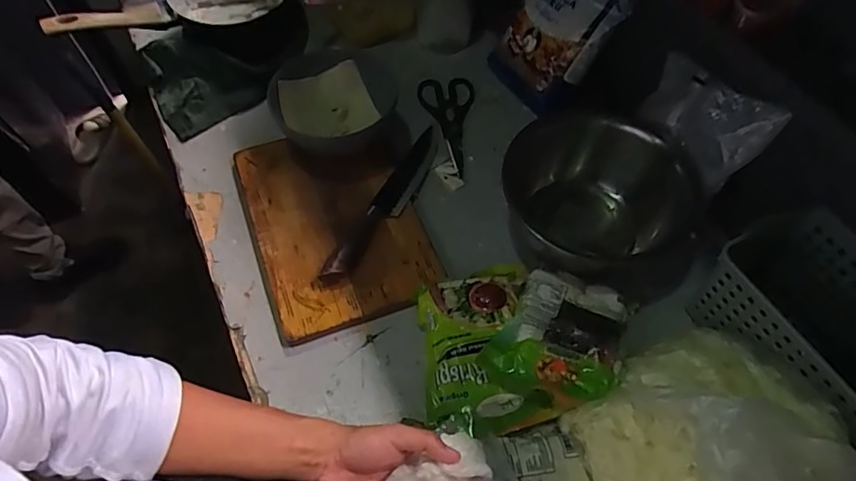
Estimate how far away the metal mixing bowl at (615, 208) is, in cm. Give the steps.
Endpoints: (507, 205), (706, 205)
True size ≈ 23.0 cm
Size in the image = 706 - 507 = 199 px
Focal length ≈ 510 px
Distance from the camera = focal length × true size / size in the image = 510 × 23.0 / 199 = 58.9 cm
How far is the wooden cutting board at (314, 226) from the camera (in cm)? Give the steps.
Endpoints: (281, 139), (344, 329)
True size ≈ 25.1 cm
Size in the image = √((344 - 281)² + (329 - 139)²) = 200 px
Distance from the camera = focal length × true size / size in the image = 510 × 25.1 / 200 = 64.0 cm
